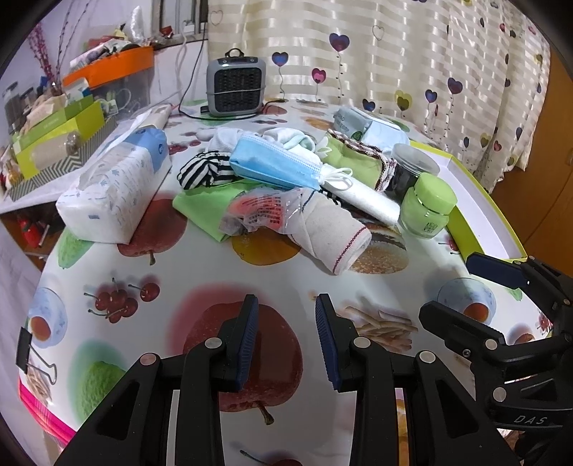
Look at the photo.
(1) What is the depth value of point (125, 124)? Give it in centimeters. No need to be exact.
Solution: 41 centimeters or so.
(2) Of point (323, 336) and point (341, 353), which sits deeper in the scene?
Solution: Point (323, 336) is more distant.
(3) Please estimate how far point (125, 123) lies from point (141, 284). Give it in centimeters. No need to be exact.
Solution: Just about 54 centimeters.
